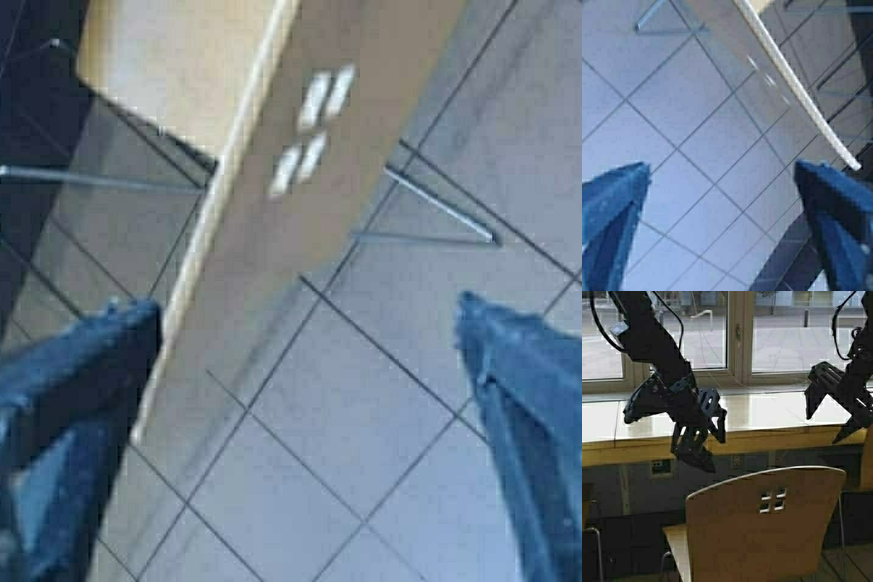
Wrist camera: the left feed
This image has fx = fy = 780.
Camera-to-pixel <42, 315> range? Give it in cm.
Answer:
around 160 centimetres
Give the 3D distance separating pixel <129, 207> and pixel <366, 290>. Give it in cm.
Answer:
around 47 centimetres
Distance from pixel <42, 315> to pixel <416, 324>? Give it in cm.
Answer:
around 81 centimetres
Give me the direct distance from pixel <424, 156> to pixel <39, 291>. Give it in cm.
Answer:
around 87 centimetres
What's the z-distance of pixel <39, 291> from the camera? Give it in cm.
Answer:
around 159 centimetres
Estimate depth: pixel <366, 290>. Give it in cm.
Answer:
around 119 centimetres
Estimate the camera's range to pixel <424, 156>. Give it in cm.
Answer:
around 109 centimetres
